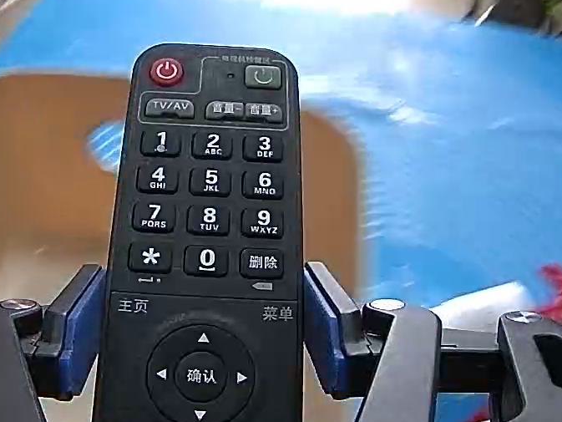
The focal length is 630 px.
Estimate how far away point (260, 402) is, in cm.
11.0
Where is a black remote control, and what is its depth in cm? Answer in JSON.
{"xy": [205, 336], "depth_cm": 11.6}
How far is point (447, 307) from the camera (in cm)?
28.9
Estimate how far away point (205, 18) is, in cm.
55.4
